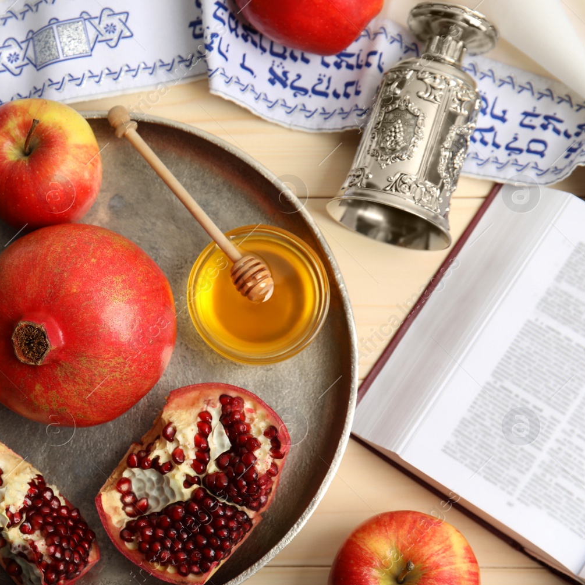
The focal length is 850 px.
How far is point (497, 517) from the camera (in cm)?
47.3
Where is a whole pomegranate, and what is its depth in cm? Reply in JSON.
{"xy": [72, 326], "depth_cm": 39.6}
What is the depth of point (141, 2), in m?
0.484
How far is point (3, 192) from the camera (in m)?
0.434
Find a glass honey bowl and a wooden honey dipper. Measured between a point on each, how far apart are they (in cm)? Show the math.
Glass honey bowl: at (268, 316), depth ~ 47.5 cm
Wooden honey dipper: at (244, 263), depth ~ 44.7 cm
Difference across the image ~ 3.2 cm
Depth difference = 47.5 - 44.7 = 2.8 cm
Total distance = sqrt(difference across the image**2 + depth difference**2) = sqrt(3.2**2 + 2.8**2) = 4.3 cm
